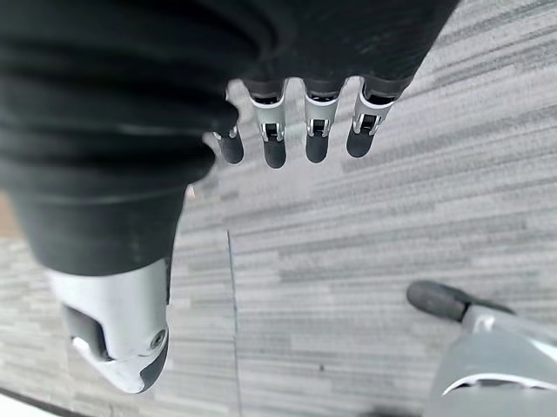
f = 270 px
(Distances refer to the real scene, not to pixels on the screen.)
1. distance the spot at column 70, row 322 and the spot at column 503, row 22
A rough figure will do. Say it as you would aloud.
Seven hundred thirty-seven millimetres.
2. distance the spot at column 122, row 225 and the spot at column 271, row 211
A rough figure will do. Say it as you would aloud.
Six hundred fifty-four millimetres.
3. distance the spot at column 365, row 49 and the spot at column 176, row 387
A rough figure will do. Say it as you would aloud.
One thousand twenty-seven millimetres.
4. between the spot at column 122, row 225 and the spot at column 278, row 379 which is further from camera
The spot at column 278, row 379.
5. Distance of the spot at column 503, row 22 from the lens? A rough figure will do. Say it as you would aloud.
Four hundred eighty millimetres.
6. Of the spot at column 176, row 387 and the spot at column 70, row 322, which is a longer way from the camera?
The spot at column 176, row 387.
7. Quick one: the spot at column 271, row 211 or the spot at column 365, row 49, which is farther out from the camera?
The spot at column 271, row 211.
